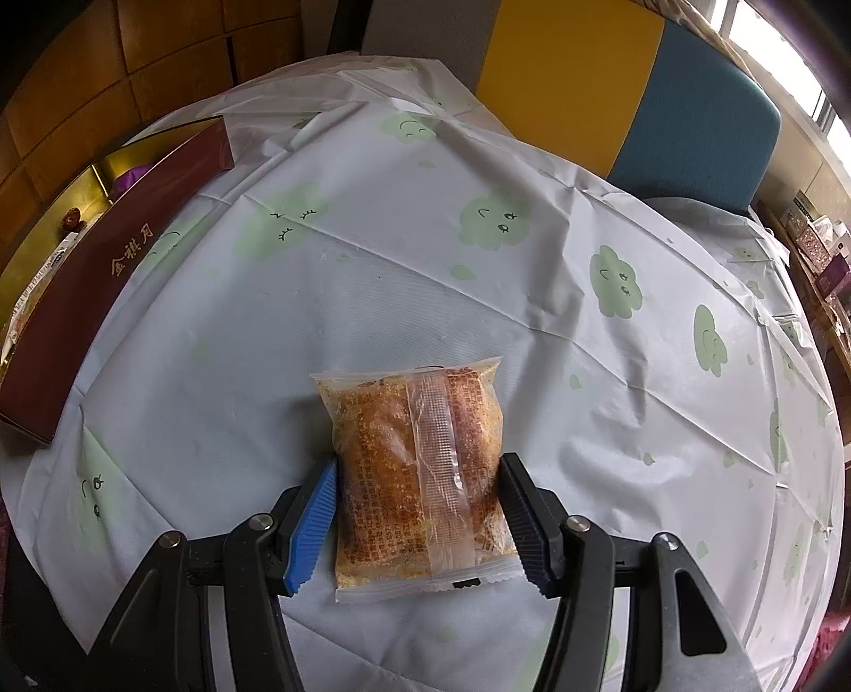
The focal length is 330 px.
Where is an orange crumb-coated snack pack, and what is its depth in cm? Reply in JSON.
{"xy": [415, 469], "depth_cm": 10.4}
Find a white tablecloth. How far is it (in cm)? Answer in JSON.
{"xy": [426, 256], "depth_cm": 17.0}
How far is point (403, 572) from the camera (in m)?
0.096
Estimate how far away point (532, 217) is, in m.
0.193
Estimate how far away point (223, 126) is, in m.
0.172
